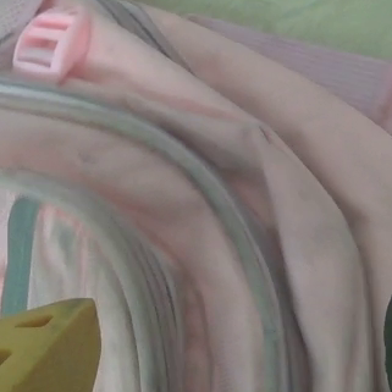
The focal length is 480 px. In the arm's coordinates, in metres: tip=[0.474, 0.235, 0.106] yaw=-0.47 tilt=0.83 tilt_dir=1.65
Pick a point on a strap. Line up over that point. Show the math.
Strap: pixel (366, 82)
Going straight down, the gripper lands at: (328, 300)
Gap right in the picture ≈ 0.004 m
Gap up in the picture ≈ 0.074 m
Picture right, in the arm's axes = (cos(yaw), sin(yaw)) = (cos(-0.47), sin(-0.47)) = (0.892, -0.453)
Picture up, in the arm's axes = (-sin(yaw), cos(yaw)) = (0.453, 0.892)
Move = gap right × picture right + gap up × picture up = 0.004 × (0.892, -0.453) + 0.074 × (0.453, 0.892) = (0.037, 0.064) m
Goal = tip + move = (0.474, 0.235) + (0.037, 0.064) = (0.511, 0.299) m
Length of the move = √(0.037² + 0.064²) = 0.074 m
Lined up before the move (within 0.02 m)? 0.074 ≥ 0.02, so no
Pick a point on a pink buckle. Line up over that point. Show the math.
Pink buckle: pixel (55, 43)
Going straight down, the gripper lands at: (328, 300)
Gap right in the picture ≈ -0.107 m
Gap up in the picture ≈ 0.095 m
Picture right, in the arm's axes = (cos(yaw), sin(yaw)) = (cos(-0.47), sin(-0.47)) = (0.892, -0.453)
Picture up, in the arm's axes = (-sin(yaw), cos(yaw)) = (0.453, 0.892)
Move = gap right × picture right + gap up × picture up = -0.107 × (0.892, -0.453) + 0.095 × (0.453, 0.892) = (-0.052, 0.133) m
Goal = tip + move = (0.474, 0.235) + (-0.052, 0.133) = (0.422, 0.368) m
Length of the move = √((-0.052)² + 0.133²) = 0.143 m
Lined up before the move (within 0.02 m)? 0.143 ≥ 0.02, so no
